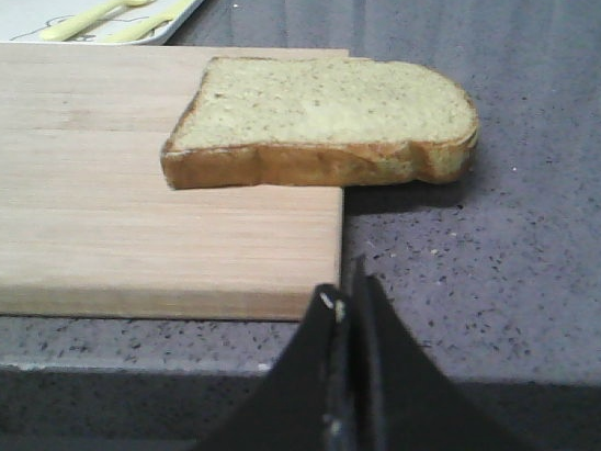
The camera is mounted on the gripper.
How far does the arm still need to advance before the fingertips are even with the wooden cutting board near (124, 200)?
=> About 0.109 m.
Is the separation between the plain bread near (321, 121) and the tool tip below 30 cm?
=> yes
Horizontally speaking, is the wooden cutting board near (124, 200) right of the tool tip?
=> no
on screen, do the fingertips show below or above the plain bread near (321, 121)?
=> Below.
